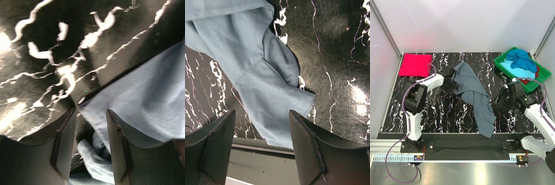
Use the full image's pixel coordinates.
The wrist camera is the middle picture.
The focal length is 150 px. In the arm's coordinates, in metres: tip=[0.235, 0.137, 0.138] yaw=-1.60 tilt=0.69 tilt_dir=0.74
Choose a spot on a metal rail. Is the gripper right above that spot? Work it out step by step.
Metal rail: at (265, 162)
Going straight down, the gripper lands at: (300, 79)
Error right in the image ~ -0.070 m
Error up in the image ~ -0.227 m
Image right, in the arm's axes = (cos(yaw), sin(yaw)) = (cos(-1.60), sin(-1.60)) = (-0.029, -1.000)
Image up, in the arm's axes = (-sin(yaw), cos(yaw)) = (1.000, -0.029)
Move = error right * image right + error up * image up = -0.070 * (-0.029, -1.000) + (-0.227) * (1.000, -0.029) = (-0.225, 0.077) m
New position = tip + move = (0.235, 0.137) + (-0.225, 0.077) = (0.010, 0.214) m
Length of the move = sqrt((-0.225)**2 + 0.077**2) = 0.238 m
Lined up (within 0.02 m)? 0.238 >= 0.02, so no
